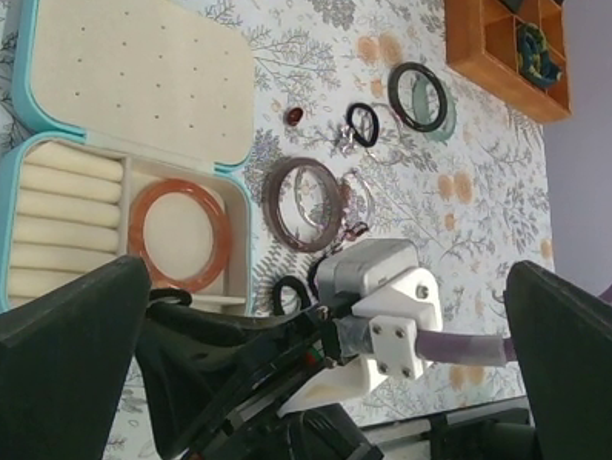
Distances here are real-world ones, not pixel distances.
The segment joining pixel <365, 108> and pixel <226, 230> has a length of 21.7cm.
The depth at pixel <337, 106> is 54.5cm.
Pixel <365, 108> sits 56.7cm from the camera.
